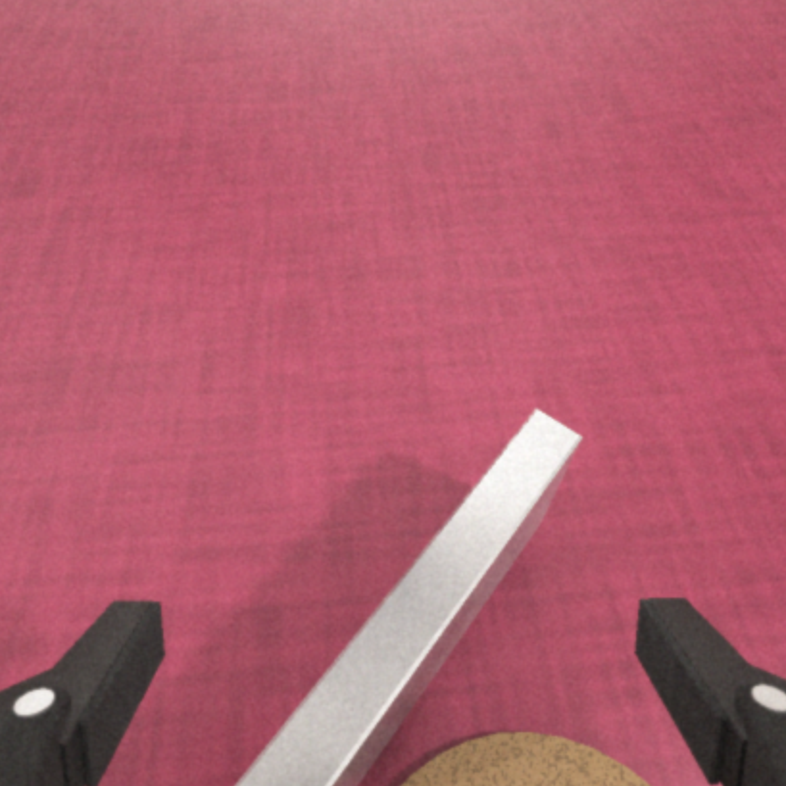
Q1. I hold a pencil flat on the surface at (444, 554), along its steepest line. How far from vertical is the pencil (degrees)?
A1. 90 degrees

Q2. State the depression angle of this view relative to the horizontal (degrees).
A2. 55 degrees

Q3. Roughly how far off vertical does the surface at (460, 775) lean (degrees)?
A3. 90 degrees

